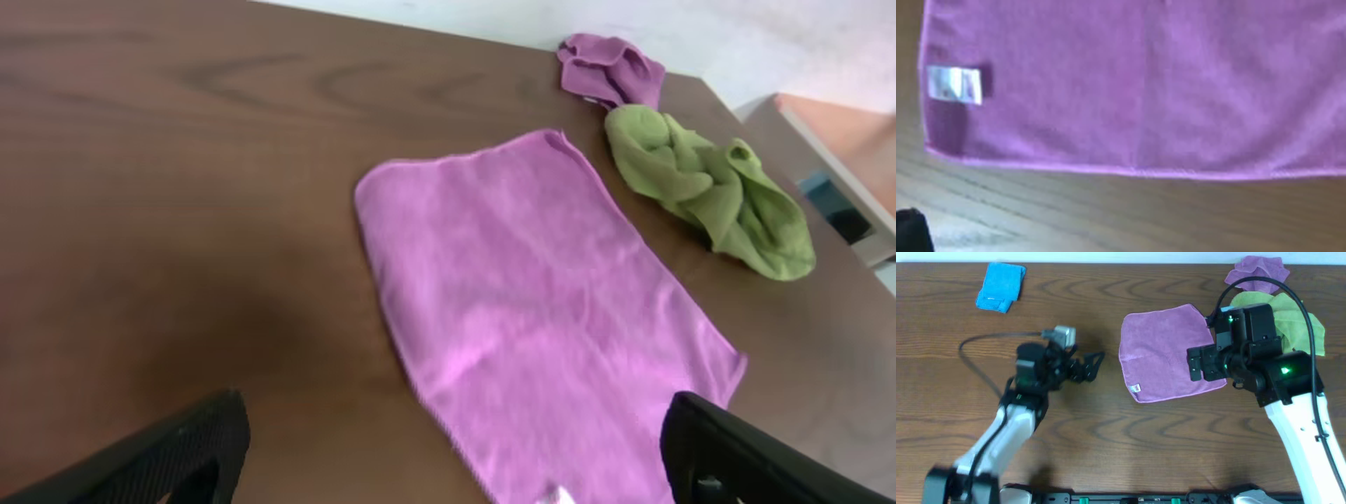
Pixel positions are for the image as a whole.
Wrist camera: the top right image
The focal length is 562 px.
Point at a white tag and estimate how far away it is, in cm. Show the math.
Pixel: (957, 85)
Endpoints: (927, 85), (981, 85)
Apparent span = 981 - 927 = 54 px
Physical span ≈ 3.4 cm
Depth = focal length * physical span / apparent span = 562 * 3.4 / 54 = 35.4 cm
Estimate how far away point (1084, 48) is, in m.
0.35
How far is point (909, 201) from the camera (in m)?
0.34
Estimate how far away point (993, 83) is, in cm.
34.6
